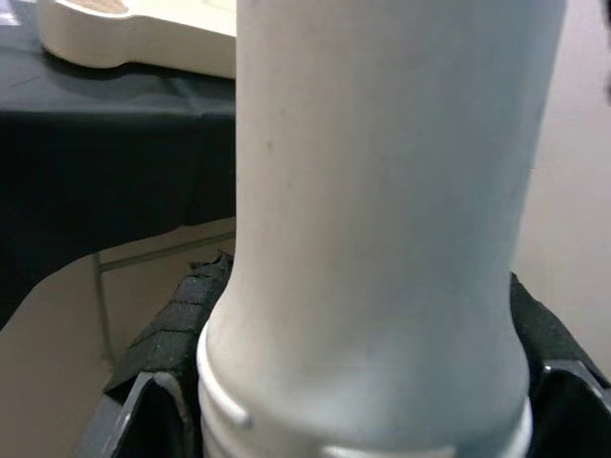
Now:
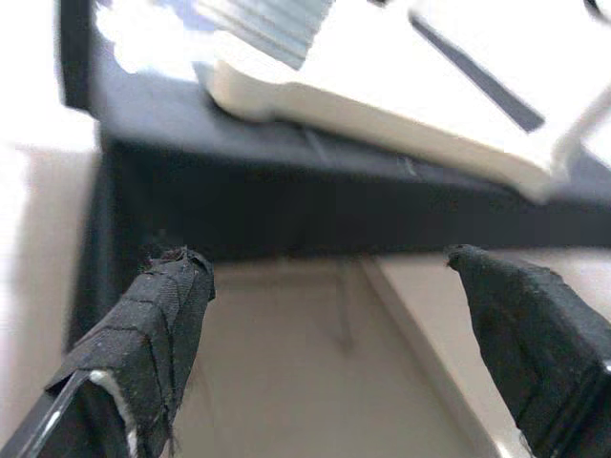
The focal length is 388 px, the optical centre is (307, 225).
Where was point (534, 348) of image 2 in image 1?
on the gripper
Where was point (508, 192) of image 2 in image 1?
hidden
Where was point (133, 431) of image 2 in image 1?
on the gripper
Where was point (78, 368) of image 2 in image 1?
on the gripper
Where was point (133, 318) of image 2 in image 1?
on the gripper
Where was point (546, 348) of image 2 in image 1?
on the gripper
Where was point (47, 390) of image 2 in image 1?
on the gripper
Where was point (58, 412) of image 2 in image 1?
on the gripper
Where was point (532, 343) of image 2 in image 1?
on the gripper
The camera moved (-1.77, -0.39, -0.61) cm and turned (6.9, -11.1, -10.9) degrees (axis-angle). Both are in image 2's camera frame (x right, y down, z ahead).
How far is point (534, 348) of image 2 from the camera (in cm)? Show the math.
Match in image 1: it moves with the camera, so can't triangulate
Depth by eye ≈ 7.1 cm
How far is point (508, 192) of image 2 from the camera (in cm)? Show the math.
Match in image 1: hidden, so can't triangulate
Depth by eye ≈ 43.2 cm
